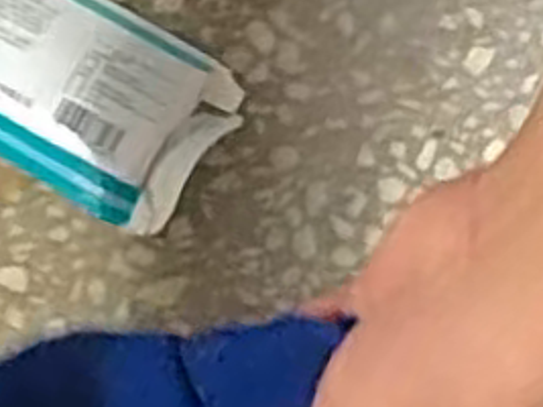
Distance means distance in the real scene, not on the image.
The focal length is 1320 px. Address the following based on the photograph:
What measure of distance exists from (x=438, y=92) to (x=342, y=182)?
53 millimetres

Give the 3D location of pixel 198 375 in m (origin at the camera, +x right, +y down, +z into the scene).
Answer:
(-0.019, 0.045, 0.348)

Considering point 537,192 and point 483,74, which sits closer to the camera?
point 537,192

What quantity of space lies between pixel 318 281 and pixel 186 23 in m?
0.12

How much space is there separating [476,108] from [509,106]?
0.01 m

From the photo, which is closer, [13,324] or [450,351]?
[450,351]

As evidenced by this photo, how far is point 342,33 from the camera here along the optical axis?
0.53 m

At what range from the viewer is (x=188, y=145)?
1.622 ft

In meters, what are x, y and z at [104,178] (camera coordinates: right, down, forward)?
(-0.063, -0.010, 0.496)

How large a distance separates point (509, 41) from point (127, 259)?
175 millimetres

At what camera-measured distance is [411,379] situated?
0.30 m

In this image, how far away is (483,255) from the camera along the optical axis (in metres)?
0.29

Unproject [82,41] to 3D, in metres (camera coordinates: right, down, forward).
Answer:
(-0.074, -0.063, 0.507)

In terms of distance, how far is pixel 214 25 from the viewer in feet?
1.73

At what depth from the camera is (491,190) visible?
0.30 metres

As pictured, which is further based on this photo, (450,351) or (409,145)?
(409,145)

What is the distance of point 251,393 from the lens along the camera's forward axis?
0.34 metres

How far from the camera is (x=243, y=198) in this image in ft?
1.69

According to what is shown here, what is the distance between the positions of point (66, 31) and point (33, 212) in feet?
0.24

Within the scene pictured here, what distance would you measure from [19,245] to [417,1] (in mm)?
186

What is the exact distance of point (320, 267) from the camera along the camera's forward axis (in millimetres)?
510
